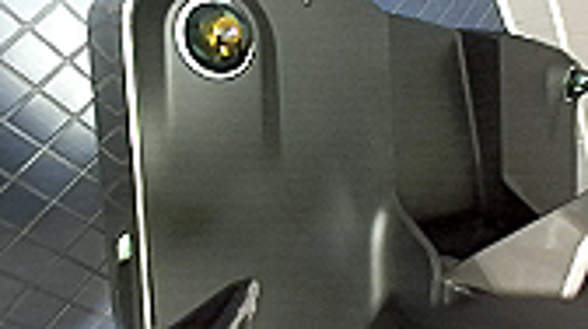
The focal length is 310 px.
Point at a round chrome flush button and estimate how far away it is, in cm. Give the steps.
Pixel: (211, 26)
Edges: (176, 40), (250, 40)
Size in pixels = 250 - 176 = 74 px
Real size ≈ 4.7 cm
Depth = focal length · real size / size in pixels = 310 · 4.7 / 74 = 19.7 cm
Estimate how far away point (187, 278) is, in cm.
21.0
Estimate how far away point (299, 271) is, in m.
0.250
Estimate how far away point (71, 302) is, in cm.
45.6
